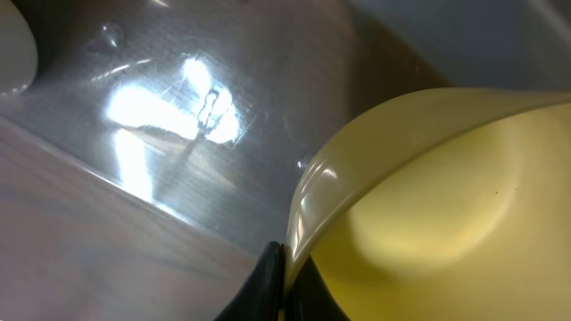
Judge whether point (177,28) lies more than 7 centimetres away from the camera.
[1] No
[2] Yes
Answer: [2] Yes
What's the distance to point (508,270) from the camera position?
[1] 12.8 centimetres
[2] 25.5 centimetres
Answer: [1] 12.8 centimetres
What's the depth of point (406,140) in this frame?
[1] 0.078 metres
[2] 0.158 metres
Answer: [1] 0.078 metres
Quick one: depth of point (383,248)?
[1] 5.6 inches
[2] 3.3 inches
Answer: [1] 5.6 inches
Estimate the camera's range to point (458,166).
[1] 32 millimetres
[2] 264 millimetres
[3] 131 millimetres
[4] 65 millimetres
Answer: [3] 131 millimetres
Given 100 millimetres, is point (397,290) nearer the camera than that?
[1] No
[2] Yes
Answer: [1] No
